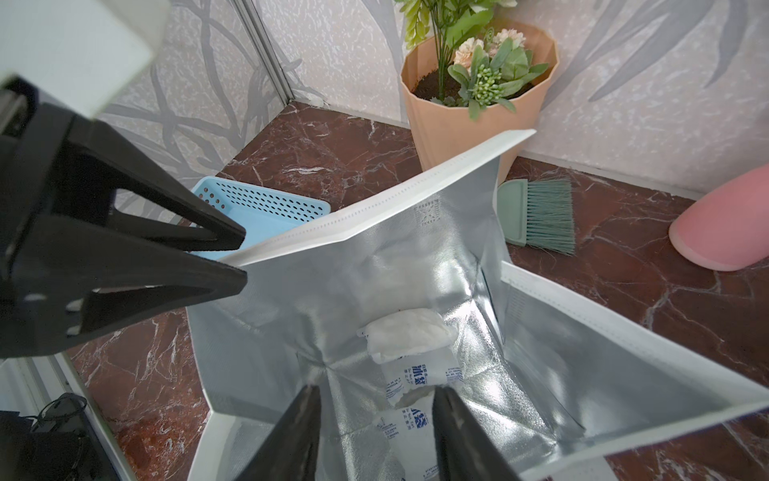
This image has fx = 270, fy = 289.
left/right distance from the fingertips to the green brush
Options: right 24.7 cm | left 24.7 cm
right 24.7 cm
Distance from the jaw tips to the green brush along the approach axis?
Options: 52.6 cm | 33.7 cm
33.7 cm
